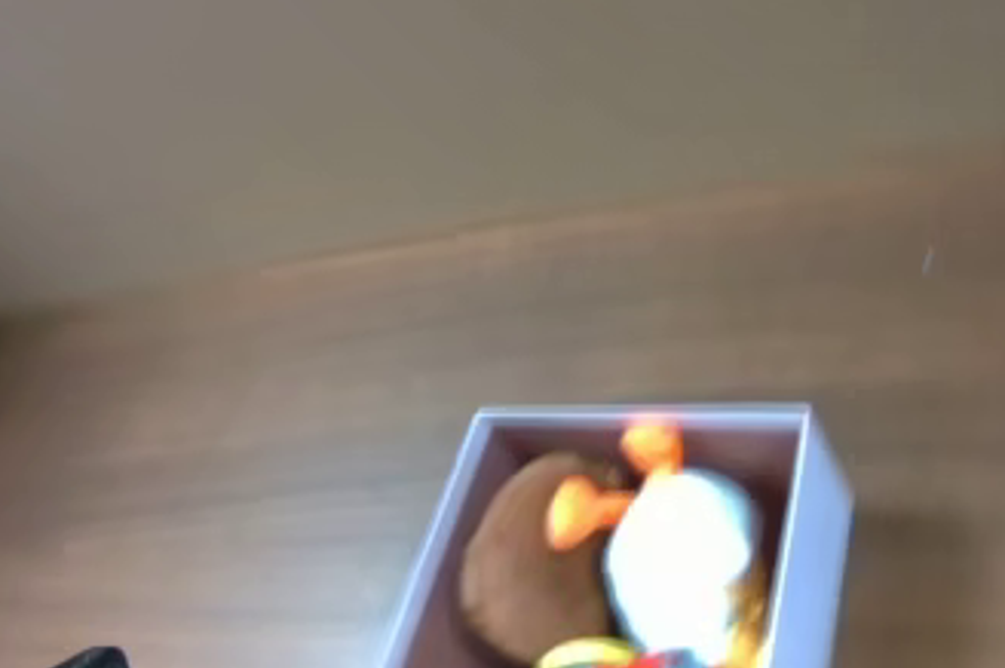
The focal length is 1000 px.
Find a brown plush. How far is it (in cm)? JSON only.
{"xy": [534, 586], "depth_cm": 48.3}
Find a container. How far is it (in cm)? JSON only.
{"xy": [752, 442], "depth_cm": 49.2}
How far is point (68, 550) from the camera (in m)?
0.752
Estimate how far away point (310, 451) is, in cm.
71.5
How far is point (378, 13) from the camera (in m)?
0.651
